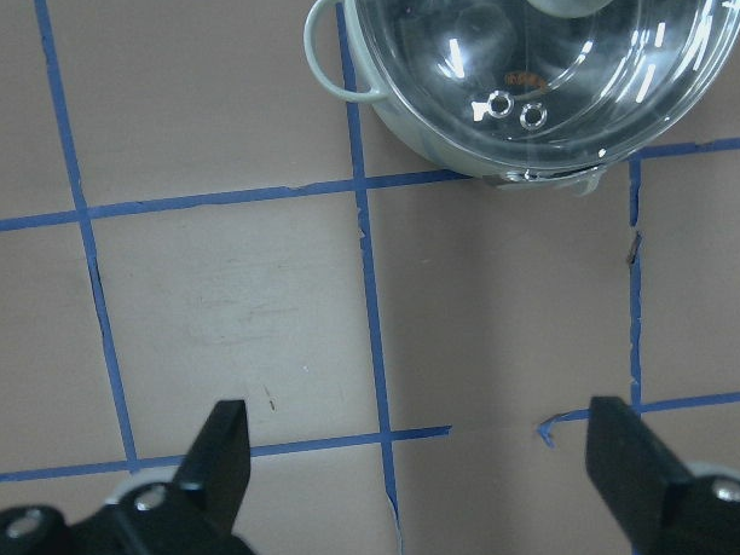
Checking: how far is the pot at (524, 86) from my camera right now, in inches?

17 in

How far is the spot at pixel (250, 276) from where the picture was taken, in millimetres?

504 mm

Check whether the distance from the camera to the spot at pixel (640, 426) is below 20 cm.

Yes

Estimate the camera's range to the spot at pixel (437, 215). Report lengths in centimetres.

50 cm

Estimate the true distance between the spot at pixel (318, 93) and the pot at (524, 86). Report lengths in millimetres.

167 mm

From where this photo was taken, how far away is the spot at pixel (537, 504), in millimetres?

556 mm

